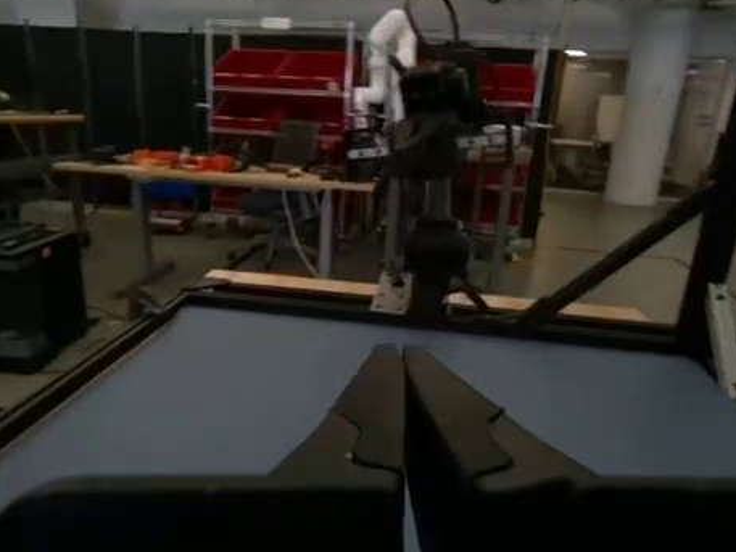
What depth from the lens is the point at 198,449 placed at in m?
0.471

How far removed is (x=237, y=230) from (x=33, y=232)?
8.508ft

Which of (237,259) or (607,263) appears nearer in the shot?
(607,263)

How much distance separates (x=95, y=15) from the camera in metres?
4.570

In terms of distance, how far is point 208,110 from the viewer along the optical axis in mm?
4705

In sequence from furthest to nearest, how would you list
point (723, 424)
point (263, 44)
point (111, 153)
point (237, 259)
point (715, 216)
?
point (263, 44)
point (237, 259)
point (111, 153)
point (715, 216)
point (723, 424)

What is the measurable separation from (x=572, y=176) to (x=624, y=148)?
0.553 meters

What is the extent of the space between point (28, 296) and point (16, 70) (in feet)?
10.903

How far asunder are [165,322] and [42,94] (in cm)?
495.9

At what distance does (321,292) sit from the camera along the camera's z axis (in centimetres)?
86.8

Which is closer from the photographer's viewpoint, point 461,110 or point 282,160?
point 461,110

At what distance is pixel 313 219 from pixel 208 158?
855mm

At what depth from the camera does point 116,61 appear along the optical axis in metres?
4.599

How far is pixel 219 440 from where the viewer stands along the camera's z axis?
489 mm

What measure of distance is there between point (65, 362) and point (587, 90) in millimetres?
5209

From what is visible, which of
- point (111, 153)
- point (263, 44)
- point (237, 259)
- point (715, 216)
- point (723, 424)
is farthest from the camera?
point (263, 44)

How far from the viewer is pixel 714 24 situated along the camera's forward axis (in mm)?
5175

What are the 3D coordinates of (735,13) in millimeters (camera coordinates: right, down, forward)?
(3595, -2571, 5141)

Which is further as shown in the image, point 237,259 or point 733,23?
point 733,23

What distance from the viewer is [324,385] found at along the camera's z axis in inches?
23.55

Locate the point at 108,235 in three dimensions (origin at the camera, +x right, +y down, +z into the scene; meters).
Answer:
(-2.314, -0.359, 4.607)

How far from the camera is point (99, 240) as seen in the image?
176.43 inches

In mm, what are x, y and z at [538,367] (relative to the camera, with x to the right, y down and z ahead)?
(219, 118, 671)
